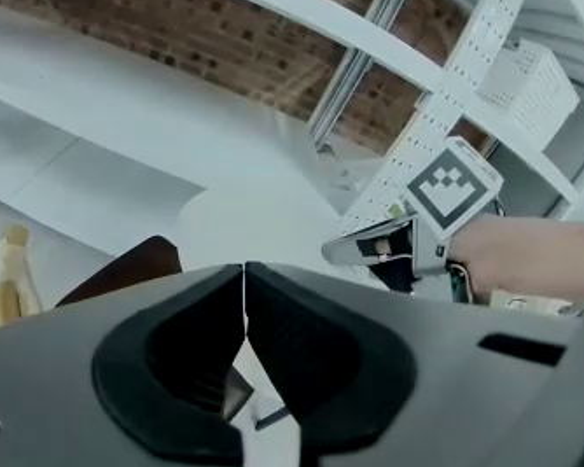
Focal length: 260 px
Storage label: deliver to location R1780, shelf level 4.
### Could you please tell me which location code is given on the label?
The location code given is R1780.

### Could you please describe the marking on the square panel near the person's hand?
It has a black-and-white, blocky pattern that looks like a printed visual marker.

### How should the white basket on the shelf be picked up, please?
It would be best to hold it securely by its rim or sides and keep it level in case there is anything inside.

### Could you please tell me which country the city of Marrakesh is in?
Marrakesh is in Morocco.

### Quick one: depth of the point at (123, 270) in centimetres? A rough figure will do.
51 centimeters

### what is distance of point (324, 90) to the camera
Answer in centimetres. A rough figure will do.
107 centimeters

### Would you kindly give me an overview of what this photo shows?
The view looks past a gripper's dark jaws toward a pale work surface in an indoor space. On the right, a hand reaches in near a handheld device, with white shelving behind it. Other items are partly visible on the left.

